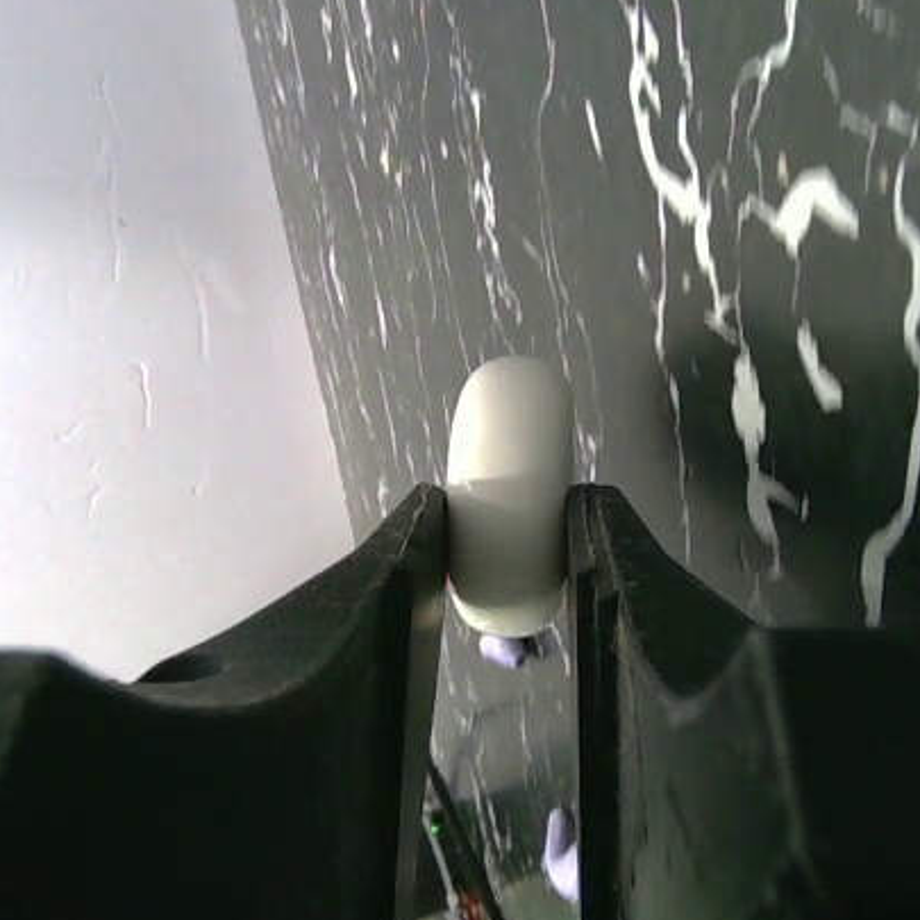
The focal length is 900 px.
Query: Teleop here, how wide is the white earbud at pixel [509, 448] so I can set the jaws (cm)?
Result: 1.8 centimeters
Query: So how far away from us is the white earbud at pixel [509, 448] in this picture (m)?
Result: 0.138 meters
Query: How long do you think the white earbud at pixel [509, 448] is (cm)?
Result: 4.5 centimeters
